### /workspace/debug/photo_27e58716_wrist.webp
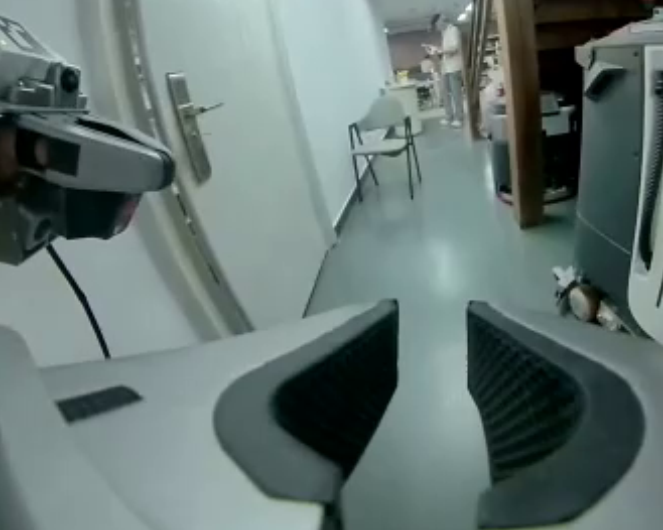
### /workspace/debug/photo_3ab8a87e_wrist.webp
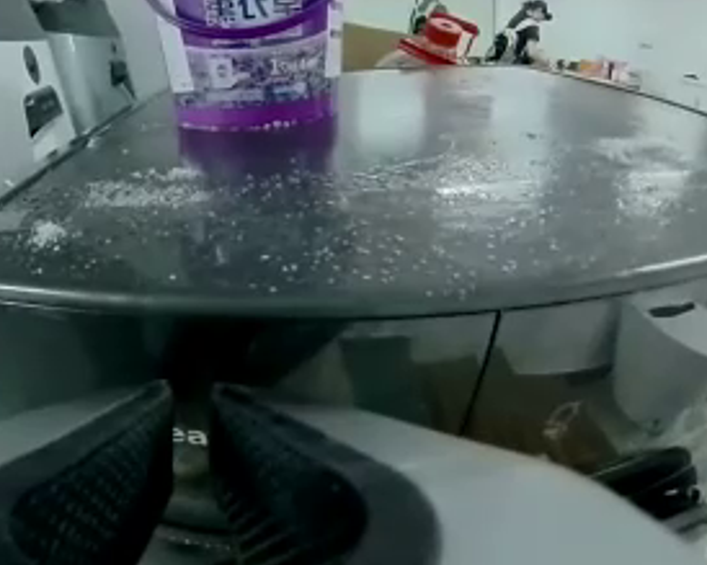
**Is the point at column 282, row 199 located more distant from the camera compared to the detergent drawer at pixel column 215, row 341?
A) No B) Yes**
B

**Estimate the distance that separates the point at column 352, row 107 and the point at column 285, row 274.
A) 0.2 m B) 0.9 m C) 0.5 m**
A

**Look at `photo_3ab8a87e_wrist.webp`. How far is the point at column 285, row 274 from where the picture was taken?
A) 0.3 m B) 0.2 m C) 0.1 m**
C

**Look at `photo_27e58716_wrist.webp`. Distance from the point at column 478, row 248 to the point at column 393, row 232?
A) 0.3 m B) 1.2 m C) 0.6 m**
C

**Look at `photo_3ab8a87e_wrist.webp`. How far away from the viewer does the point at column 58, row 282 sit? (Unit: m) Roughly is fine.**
0.1 m.

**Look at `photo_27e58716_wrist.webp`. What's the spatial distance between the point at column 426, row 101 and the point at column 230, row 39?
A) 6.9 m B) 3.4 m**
B

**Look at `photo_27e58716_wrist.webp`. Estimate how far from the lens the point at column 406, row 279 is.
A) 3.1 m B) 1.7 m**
B

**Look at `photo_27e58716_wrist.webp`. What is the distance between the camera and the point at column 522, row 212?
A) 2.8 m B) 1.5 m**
B

